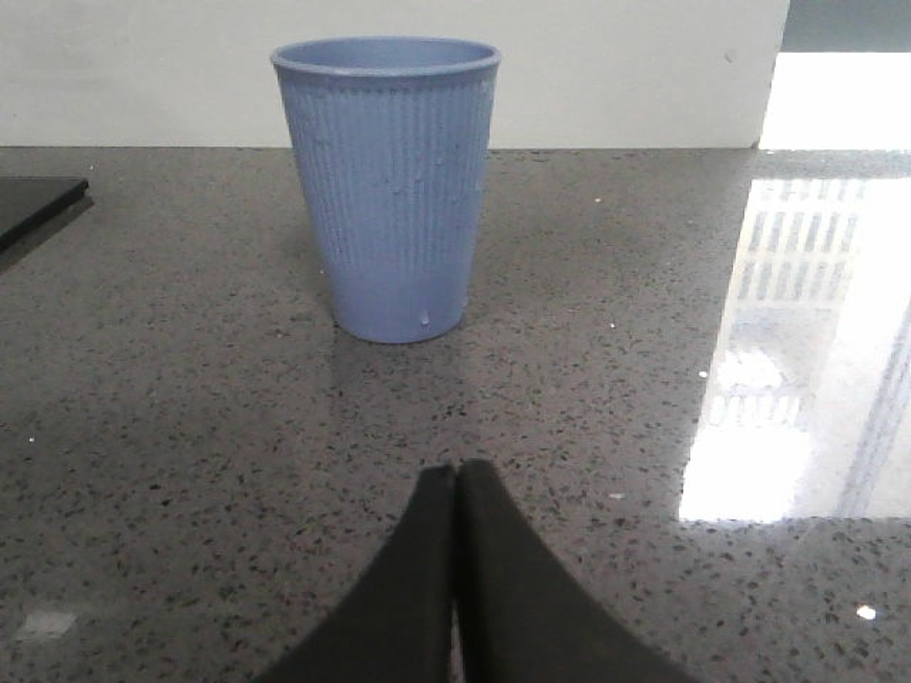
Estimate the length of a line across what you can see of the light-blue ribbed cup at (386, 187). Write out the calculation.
Real size ≈ 12.4 cm
Opposite edges: (386, 37), (386, 343)
Apparent size = 343 − 37 = 306 px
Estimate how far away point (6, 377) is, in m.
0.259
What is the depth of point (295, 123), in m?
0.242
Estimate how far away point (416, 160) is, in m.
0.236
